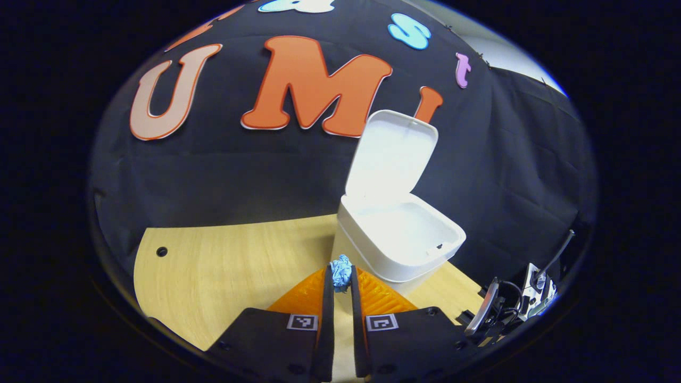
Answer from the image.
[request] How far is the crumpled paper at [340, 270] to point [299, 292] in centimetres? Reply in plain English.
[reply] Best guess: 4.6 cm.
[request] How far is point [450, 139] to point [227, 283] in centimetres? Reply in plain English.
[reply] Best guess: 112.3 cm.
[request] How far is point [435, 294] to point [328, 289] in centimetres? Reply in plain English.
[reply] Best guess: 52.2 cm.
